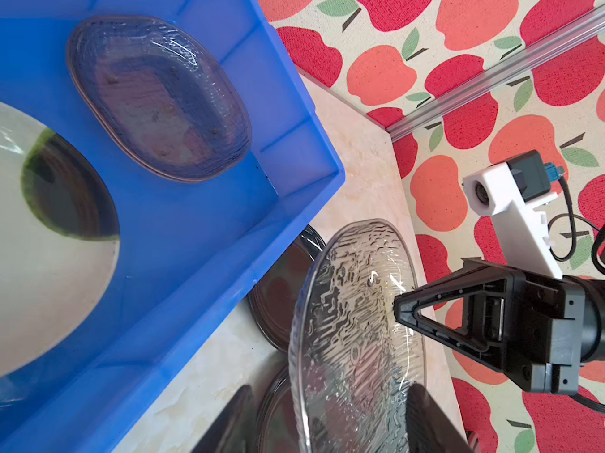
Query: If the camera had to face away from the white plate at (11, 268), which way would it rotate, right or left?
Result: Right.
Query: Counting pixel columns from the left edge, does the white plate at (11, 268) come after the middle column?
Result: No.
